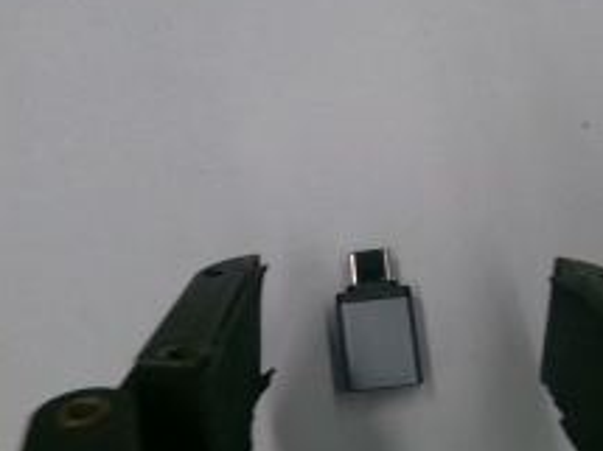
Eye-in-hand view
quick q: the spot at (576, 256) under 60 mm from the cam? nope
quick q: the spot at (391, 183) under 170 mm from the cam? yep
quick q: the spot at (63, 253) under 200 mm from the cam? yep
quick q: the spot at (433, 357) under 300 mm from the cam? yep
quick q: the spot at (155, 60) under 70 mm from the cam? nope
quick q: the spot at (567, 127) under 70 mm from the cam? nope
